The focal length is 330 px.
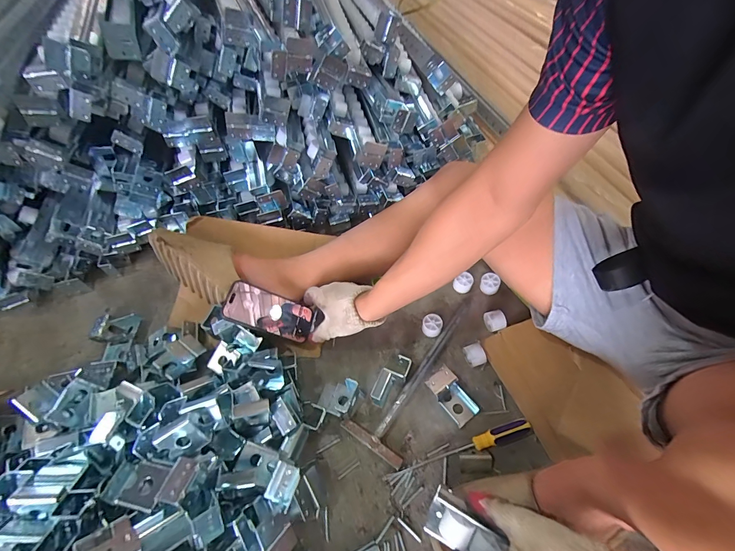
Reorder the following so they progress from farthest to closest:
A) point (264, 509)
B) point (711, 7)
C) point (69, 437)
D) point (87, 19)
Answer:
point (87, 19)
point (69, 437)
point (264, 509)
point (711, 7)

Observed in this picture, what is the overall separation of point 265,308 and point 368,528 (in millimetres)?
354

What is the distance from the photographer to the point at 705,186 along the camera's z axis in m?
0.21

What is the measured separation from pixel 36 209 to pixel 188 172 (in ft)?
1.32

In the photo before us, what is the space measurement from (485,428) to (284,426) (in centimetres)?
30.0

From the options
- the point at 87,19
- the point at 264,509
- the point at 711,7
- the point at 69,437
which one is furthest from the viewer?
the point at 87,19

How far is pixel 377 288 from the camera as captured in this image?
479 millimetres

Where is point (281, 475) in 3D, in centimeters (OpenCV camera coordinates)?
(-11.0, 25.5, 42.2)

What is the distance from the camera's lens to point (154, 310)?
0.67 m

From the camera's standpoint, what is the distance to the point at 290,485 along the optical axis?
421mm

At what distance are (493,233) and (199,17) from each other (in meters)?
0.65

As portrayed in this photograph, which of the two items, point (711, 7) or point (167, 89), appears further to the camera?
point (167, 89)

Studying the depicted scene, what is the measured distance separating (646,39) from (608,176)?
0.55m

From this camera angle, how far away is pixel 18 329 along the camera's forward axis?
0.67 meters

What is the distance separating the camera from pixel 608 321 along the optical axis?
0.44m

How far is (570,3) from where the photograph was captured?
0.824 ft

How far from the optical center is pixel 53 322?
681mm

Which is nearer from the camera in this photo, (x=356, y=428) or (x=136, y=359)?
(x=356, y=428)

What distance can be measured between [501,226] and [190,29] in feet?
2.09

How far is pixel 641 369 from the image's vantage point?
40.1cm

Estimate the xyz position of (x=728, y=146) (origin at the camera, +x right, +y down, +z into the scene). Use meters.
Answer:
(0.209, -0.075, 0.192)

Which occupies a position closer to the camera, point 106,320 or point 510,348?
point 510,348

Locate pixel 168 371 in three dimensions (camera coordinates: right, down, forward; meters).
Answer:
(-0.334, 0.161, 0.558)
